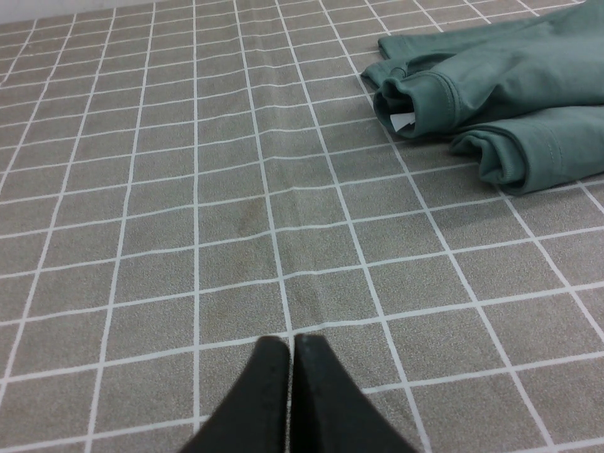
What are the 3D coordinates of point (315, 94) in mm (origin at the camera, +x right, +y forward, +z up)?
(11, 482, 112)

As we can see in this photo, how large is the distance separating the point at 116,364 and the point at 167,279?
61 millimetres

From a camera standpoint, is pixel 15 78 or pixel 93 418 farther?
pixel 15 78

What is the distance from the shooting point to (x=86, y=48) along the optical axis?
1.980ft

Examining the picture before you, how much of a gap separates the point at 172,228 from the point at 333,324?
13.0 centimetres

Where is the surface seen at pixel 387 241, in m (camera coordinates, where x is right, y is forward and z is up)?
(0.050, 0.334, -0.009)

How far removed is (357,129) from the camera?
17.01 inches

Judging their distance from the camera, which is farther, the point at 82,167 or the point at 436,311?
the point at 82,167

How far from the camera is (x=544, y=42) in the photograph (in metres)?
0.44

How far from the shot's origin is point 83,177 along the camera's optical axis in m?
0.41

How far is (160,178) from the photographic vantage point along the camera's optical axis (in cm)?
40.3

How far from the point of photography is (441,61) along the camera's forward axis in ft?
1.37

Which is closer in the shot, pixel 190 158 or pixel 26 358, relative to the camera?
pixel 26 358

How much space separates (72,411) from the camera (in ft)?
0.85

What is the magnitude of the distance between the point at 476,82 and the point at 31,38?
0.51 m

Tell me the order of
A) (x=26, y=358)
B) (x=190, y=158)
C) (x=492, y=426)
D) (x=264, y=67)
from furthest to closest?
(x=264, y=67)
(x=190, y=158)
(x=26, y=358)
(x=492, y=426)

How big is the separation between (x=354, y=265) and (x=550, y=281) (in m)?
0.10

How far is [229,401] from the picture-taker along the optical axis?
0.285ft

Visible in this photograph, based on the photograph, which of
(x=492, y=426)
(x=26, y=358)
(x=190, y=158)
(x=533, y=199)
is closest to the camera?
(x=492, y=426)

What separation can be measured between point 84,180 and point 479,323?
287mm

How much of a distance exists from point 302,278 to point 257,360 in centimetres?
21.7

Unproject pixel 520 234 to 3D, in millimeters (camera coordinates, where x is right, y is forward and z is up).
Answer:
(124, 330, -5)

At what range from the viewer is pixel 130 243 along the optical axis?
13.82 inches
